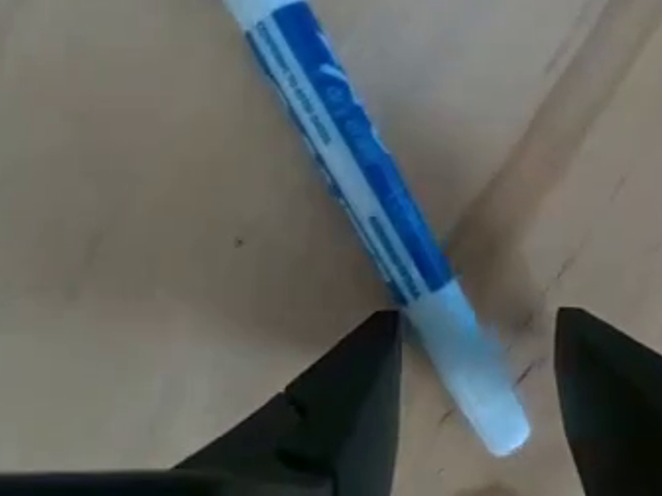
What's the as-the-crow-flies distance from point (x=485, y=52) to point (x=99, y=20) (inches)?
2.3 inches.

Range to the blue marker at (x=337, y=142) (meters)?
0.094 meters.

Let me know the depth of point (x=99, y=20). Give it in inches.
3.9 inches.

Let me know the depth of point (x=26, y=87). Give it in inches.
3.9 inches.

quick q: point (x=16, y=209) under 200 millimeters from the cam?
Yes.

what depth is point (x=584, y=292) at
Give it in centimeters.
10.3 centimeters.

